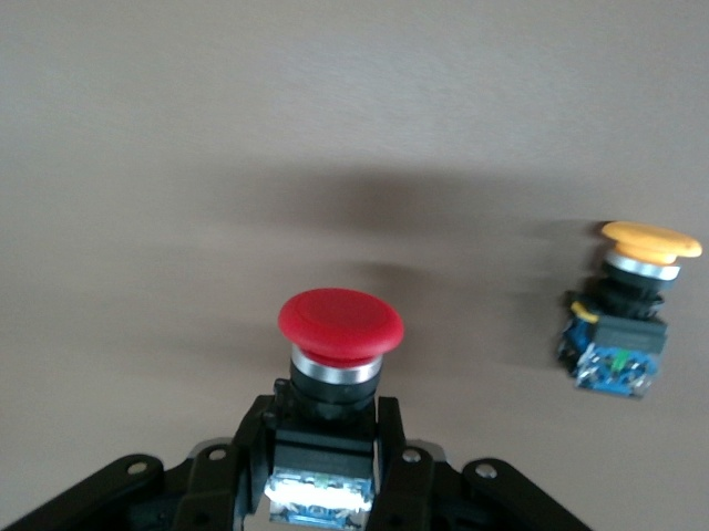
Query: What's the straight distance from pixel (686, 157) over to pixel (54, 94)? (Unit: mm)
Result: 313
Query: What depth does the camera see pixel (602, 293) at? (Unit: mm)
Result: 203
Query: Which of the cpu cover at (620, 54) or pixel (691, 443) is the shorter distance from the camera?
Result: Cpu cover not visible
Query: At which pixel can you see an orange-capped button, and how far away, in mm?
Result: (626, 320), 196 mm
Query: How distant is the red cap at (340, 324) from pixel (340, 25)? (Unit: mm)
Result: 146
